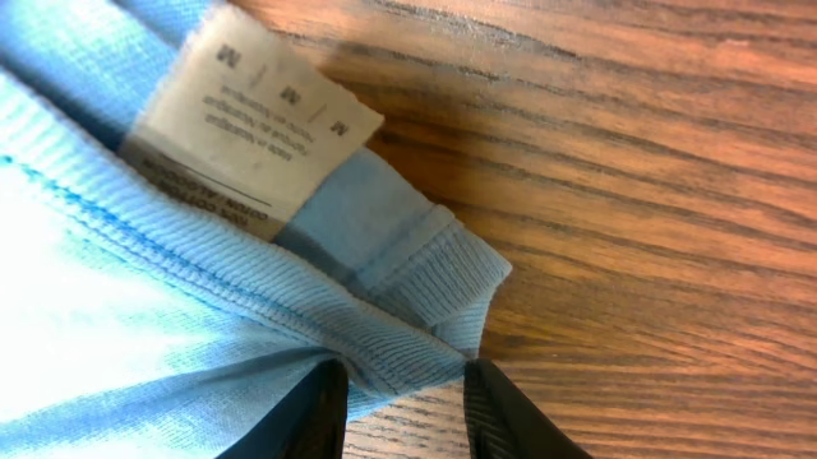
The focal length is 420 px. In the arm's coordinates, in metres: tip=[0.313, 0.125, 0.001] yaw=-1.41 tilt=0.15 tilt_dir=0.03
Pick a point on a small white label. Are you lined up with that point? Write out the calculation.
Small white label: at (250, 126)
Where the gripper would land: (403, 366)
Error right in the picture ~ -0.031 m
Error up in the picture ~ 0.056 m
Picture right, in the arm's axes = (cos(yaw), sin(yaw)) = (cos(-1.41), sin(-1.41)) = (0.160, -0.987)
Picture up, in the arm's axes = (-sin(yaw), cos(yaw)) = (0.987, 0.160)
Move = error right * picture right + error up * picture up = -0.031 * (0.160, -0.987) + 0.056 * (0.987, 0.160) = (0.050, 0.040) m
New position = tip + move = (0.313, 0.125) + (0.050, 0.040) = (0.363, 0.165) m
Distance to move = sqrt(0.050**2 + 0.040**2) = 0.064 m
Lined up (within 0.02 m)? 0.064 >= 0.02, so no
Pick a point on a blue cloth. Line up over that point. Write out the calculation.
Blue cloth: at (171, 316)
Where the gripper would land: (403, 366)
Error right in the picture ~ -0.053 m
Error up in the picture ~ 0.014 m
Picture right, in the arm's axes = (cos(yaw), sin(yaw)) = (cos(-1.41), sin(-1.41)) = (0.160, -0.987)
Picture up, in the arm's axes = (-sin(yaw), cos(yaw)) = (0.987, 0.160)
Move = error right * picture right + error up * picture up = -0.053 * (0.160, -0.987) + 0.014 * (0.987, 0.160) = (0.005, 0.055) m
New position = tip + move = (0.313, 0.125) + (0.005, 0.055) = (0.318, 0.180) m
Distance to move = sqrt(0.005**2 + 0.055**2) = 0.055 m
Lined up already (within 0.02 m)? 0.055 >= 0.02, so no
